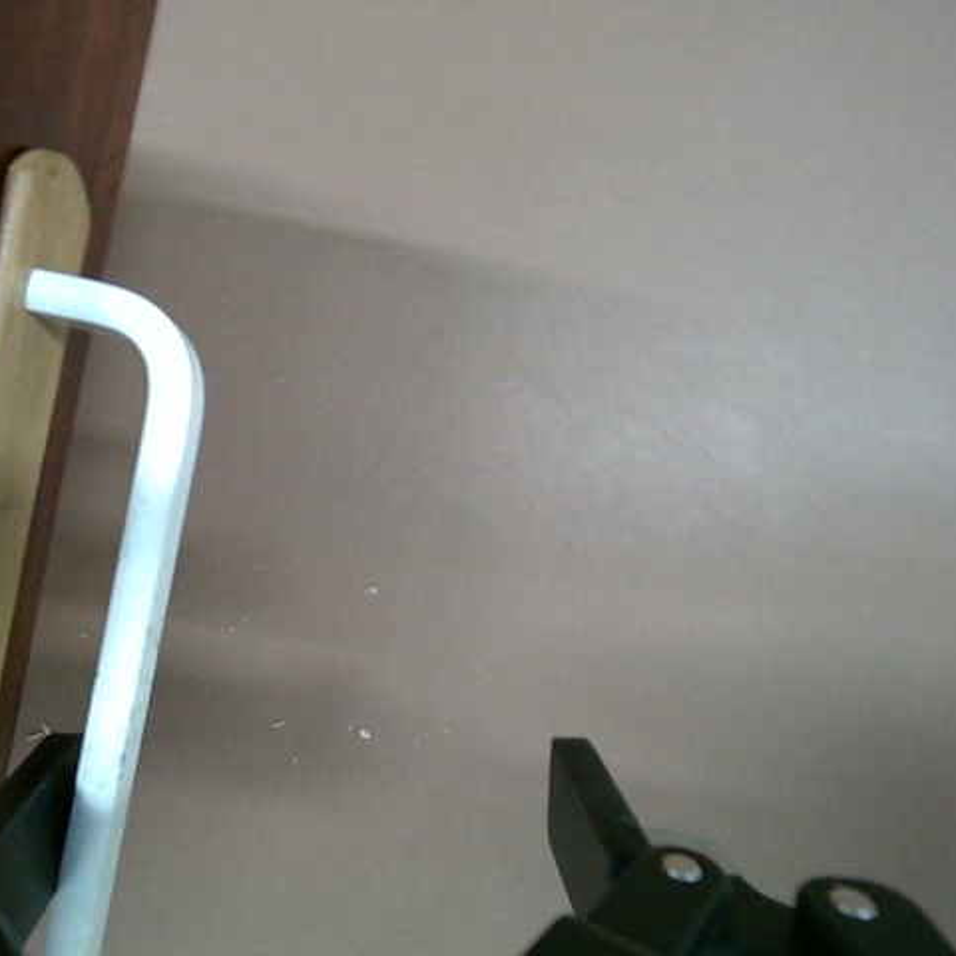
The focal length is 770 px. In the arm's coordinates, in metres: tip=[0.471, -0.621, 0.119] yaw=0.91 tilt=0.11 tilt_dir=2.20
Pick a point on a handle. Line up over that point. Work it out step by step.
Handle: at (136, 578)
Spot straight below the gripper: (334, 657)
Error right in the image ≈ -0.030 m
Error up in the image ≈ 0.046 m
Image right, in the arm's axes = (cos(yaw), sin(yaw)) = (cos(0.91), sin(0.91)) = (0.614, 0.790)
Image up, in the arm's axes = (-sin(yaw), cos(yaw)) = (-0.790, 0.614)
Move = error right · image right + error up · image up = -0.030 · (0.614, 0.790) + 0.046 · (-0.790, 0.614) = (-0.055, 0.005) m
Target = tip + move = (0.471, -0.621) + (-0.055, 0.005) = (0.416, -0.616) m
Length of the move = √((-0.055)² + 0.005²) = 0.055 m
Lined up to begin with (within 0.02 m)? 0.055 ≥ 0.02, so no
